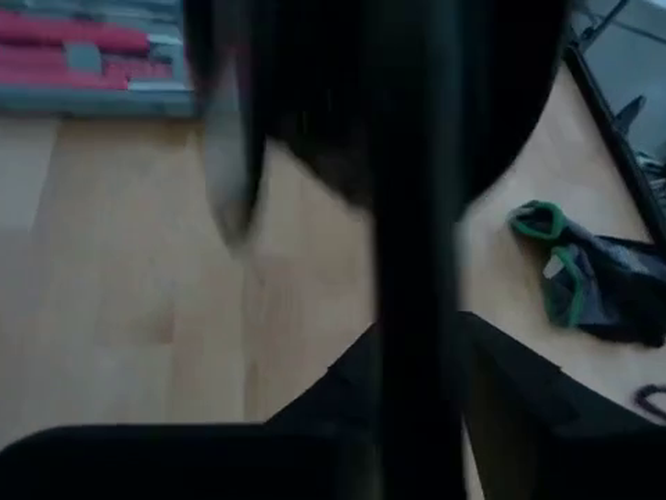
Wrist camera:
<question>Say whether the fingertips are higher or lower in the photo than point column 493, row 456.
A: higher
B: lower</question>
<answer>A</answer>
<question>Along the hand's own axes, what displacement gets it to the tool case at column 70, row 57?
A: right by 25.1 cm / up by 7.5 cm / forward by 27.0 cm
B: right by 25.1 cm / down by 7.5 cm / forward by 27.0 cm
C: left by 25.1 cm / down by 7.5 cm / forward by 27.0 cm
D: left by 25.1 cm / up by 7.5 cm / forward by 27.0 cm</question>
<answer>D</answer>
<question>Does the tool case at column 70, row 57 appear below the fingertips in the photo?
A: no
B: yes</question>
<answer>A</answer>
